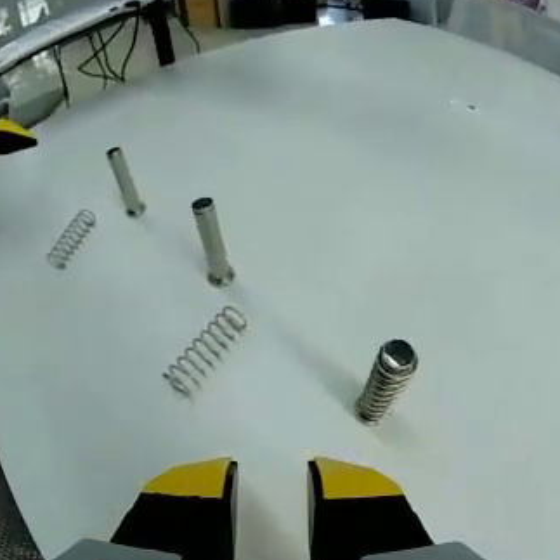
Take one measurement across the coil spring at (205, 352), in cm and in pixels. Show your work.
Actual span ~ 5.6 cm
Edges: (173, 388), (241, 314)
Span in pixels = sqrt((241 - 173)**2 + (388 - 314)**2) = 100 px
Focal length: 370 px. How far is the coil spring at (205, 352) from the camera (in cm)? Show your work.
Depth = focal length * actual span / span in pixels = 370 * 5.6 / 100 = 20.7 cm
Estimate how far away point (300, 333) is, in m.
0.196
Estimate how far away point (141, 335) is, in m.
0.204
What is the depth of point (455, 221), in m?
0.242
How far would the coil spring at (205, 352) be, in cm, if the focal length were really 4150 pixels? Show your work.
Depth = focal length * actual span / span in pixels = 4150 * 5.6 / 100 = 232.4 cm
